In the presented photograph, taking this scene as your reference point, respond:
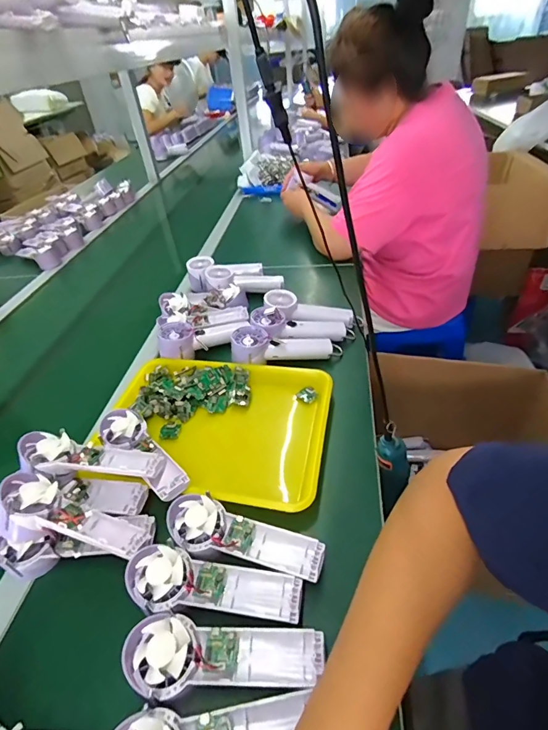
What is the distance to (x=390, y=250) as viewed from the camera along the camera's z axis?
1.012m

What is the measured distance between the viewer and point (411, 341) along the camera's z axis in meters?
1.150

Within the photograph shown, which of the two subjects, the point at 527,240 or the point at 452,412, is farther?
the point at 527,240

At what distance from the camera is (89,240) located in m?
1.315

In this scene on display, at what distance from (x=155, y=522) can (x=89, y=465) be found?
0.107m

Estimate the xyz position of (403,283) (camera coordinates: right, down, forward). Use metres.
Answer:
(0.347, -0.217, 1.034)

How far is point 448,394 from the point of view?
1030mm

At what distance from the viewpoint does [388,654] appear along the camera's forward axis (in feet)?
0.865

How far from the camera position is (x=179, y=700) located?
327mm

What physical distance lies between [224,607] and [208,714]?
79mm

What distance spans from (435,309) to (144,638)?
3.233ft

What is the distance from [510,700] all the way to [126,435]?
530 millimetres

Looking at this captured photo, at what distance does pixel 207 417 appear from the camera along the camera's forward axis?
606 millimetres

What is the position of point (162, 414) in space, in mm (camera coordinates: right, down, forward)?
(-176, 77, 611)

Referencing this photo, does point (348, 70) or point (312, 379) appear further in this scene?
point (348, 70)

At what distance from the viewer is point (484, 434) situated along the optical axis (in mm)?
974

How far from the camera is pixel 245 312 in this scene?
770 mm

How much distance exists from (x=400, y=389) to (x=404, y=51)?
0.789 metres

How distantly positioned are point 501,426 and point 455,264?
0.418m

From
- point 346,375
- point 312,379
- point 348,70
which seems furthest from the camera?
point 348,70

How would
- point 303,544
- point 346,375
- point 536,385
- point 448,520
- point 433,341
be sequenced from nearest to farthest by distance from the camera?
point 448,520, point 303,544, point 346,375, point 536,385, point 433,341

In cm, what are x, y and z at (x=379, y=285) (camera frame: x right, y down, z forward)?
(28.8, -21.9, 105.9)

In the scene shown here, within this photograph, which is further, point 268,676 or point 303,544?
point 303,544
